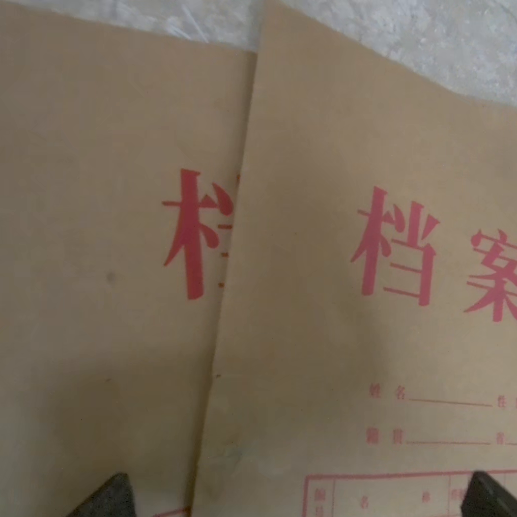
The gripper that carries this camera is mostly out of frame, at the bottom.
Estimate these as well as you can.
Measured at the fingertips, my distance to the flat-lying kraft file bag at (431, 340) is 3.1 in.
